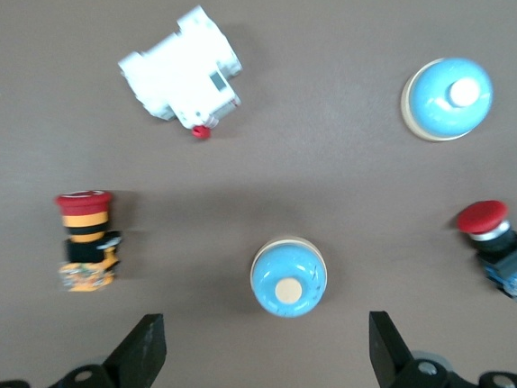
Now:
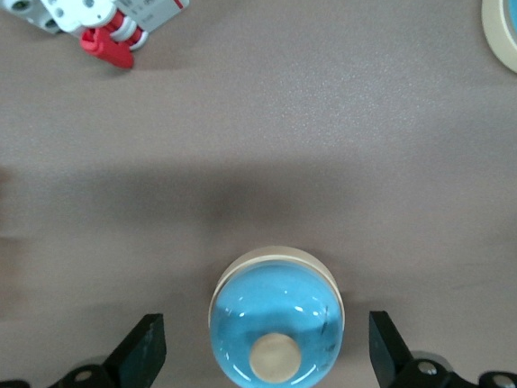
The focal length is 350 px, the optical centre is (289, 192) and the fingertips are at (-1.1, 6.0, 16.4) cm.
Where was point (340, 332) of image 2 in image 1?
[323, 280]
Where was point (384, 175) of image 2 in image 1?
[349, 194]
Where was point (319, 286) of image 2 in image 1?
[312, 256]
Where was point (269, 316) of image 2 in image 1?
[285, 271]
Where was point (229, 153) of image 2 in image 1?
[261, 182]
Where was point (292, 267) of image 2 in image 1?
[297, 246]
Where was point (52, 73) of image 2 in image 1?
[166, 140]
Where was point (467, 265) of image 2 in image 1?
[398, 246]
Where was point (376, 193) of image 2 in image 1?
[344, 205]
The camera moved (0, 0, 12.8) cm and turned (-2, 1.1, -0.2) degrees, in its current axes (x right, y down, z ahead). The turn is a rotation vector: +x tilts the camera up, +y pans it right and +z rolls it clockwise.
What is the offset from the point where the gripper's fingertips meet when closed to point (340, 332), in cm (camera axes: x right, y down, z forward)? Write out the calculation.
Same point in image 1: (323, 280)
Lens distortion: small
Corrected for the turn = (323, 280) rotated by (2, -1.1, 0.2) degrees = (316, 267)
Parallax in y = 267 − 332 = -65 px
Pixels from centre = 267 − 192 = 75 px
Depth = (focal length × move down − pixels from centre × move ahead) / parallax = (350 × 0 − 75 × 12.8) / (-65) = (0 − 960) / (-65) = -960 / (-65) = 14.8 cm
Right of the camera = (x − centre x) × depth / focal length = (340 − 289) × 14.8 / 350 = 2.2 cm
Down from the camera = (y − centre y) × depth / focal length = (332 − 192) × 14.8 / 350 = 5.9 cm
From the fingertips = (right, down, depth) − fingertips = (2.2, 5.9, 14.8) − (-1.1, 6.0, 16.4) = (3.3, -0.1, -1.6) cm
If I closed now, would that point be between the fingertips? maybe
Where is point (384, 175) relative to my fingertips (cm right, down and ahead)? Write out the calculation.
Same point in image 1: (349, 194)
Lens distortion: small
Corrected for the turn = (349, 194) rotated by (2, -1.1, 0.2) degrees = (342, 182)
Parallax in x = 342 − 384 = -42 px
Pixels from centre = 342 − 289 = 53 px
Depth = (focal length × move right − pixels from centre × move ahead) / parallax = (350 × 0 − 53 × 12.8) / (-42) = (0 − 678.4) / (-42) = -678.4 / (-42) = 16.2 cm
Right of the camera = (x − centre x) × depth / focal length = (384 − 289) × 16.2 / 350 = 4.4 cm
Down from the camera = (y − centre y) × depth / focal length = (175 − 192) × 16.2 / 350 = -0.8 cm
From the fingertips = (right, down, depth) − fingertips = (4.4, -0.8, 16.2) − (-1.1, 6.0, 16.4) = (5.5, -6.8, -0.2) cm
If I closed now, would that point be between the fingertips? no
